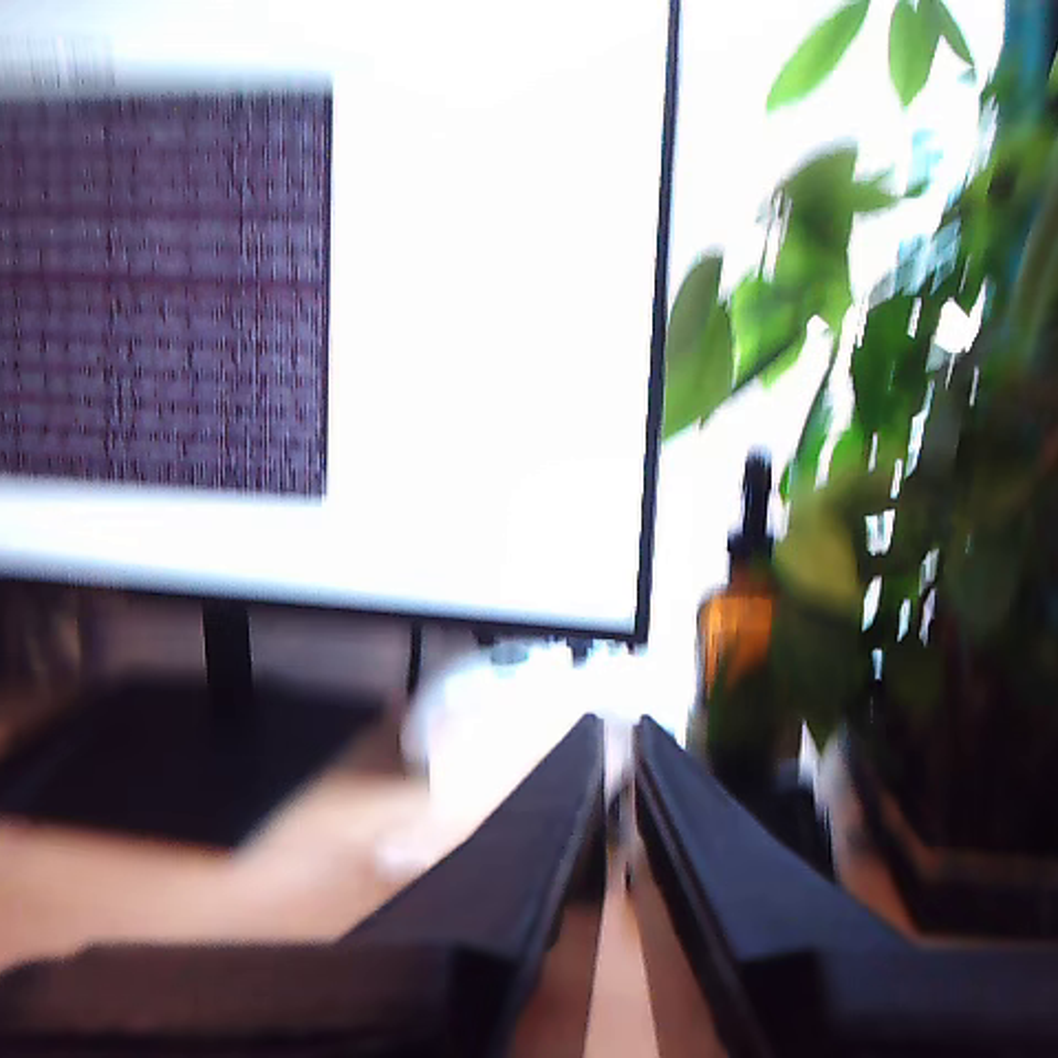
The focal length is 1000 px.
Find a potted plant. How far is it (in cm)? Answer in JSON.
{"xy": [1034, 560], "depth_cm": 39.6}
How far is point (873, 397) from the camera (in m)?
0.547
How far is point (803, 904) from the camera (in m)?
0.084
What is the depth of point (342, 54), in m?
0.450
